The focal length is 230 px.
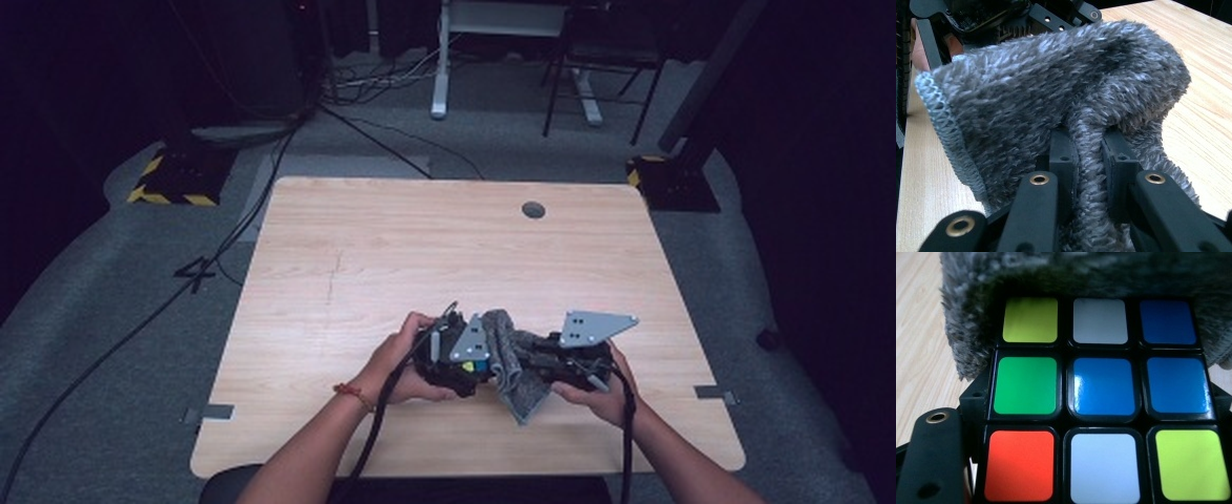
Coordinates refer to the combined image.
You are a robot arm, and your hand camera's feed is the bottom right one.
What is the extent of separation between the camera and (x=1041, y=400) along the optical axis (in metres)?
0.068

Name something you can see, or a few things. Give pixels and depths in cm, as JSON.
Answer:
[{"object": "cube", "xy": [1101, 385], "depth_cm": 7.0}]

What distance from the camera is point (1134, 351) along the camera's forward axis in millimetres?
74

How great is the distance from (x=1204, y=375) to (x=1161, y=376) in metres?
0.014

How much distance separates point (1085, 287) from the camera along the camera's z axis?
0.253ft

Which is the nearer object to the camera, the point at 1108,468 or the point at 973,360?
the point at 1108,468

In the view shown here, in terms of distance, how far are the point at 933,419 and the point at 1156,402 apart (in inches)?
2.75

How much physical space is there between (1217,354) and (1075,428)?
0.277 feet

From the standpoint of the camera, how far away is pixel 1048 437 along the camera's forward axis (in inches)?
2.54

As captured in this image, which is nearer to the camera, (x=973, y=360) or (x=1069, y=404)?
(x=1069, y=404)

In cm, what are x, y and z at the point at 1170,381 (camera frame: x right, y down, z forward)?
(3.3, 0.1, 7.0)

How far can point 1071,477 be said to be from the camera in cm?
6.1

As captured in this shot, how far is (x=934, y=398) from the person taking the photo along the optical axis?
0.221 metres

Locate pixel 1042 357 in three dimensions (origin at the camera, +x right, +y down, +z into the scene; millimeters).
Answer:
(-7, -7, 73)

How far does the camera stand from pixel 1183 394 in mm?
68

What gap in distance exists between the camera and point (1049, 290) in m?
0.078

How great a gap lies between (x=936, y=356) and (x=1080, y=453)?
0.238 meters

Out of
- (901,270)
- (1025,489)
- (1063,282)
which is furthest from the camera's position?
(901,270)
